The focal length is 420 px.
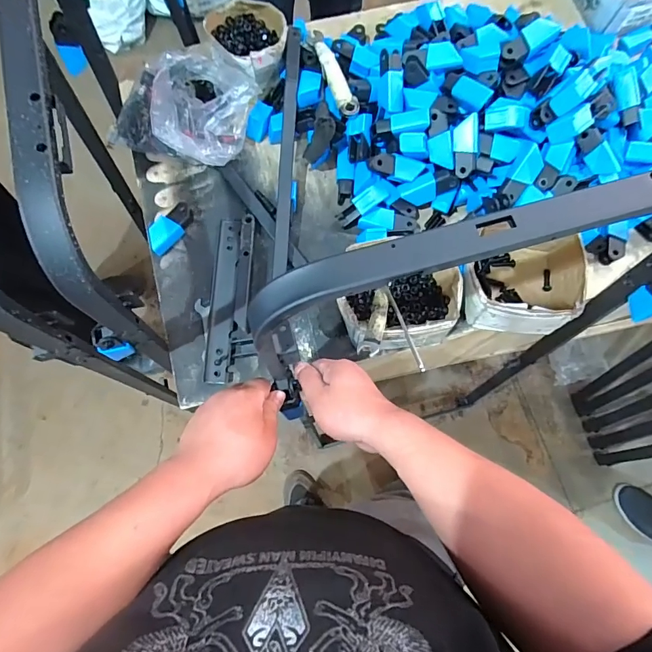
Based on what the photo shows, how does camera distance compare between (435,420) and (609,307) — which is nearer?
(609,307)

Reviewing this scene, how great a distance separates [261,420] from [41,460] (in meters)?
1.250

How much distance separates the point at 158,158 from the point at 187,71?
142 mm

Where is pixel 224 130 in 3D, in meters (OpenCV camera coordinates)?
(-0.160, -0.306, 0.657)

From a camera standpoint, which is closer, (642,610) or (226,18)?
(642,610)

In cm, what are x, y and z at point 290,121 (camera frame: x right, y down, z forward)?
(-5.4, -31.5, 64.8)

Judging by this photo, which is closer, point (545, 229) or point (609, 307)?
point (545, 229)

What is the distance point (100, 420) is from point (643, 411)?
158.3 cm

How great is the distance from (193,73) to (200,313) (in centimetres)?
38.7

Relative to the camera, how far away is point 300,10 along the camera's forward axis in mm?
1163

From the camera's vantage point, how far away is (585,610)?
0.888 ft

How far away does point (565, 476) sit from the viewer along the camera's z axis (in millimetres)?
1300

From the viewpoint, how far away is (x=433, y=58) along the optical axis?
2.096 ft

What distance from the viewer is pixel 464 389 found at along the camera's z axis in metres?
1.376

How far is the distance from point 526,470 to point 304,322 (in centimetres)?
105.7

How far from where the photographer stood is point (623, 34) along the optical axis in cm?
77.8

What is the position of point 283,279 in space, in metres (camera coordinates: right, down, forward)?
(-0.033, -0.037, 0.328)

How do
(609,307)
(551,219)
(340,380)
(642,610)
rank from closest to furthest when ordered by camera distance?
(642,610) → (551,219) → (340,380) → (609,307)

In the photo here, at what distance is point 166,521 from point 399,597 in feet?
0.620

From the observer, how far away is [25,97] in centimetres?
35.4

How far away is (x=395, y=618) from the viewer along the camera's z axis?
26.3 centimetres

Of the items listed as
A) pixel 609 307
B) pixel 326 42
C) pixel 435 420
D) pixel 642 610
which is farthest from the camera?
pixel 435 420

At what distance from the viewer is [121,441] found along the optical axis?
132.7 centimetres
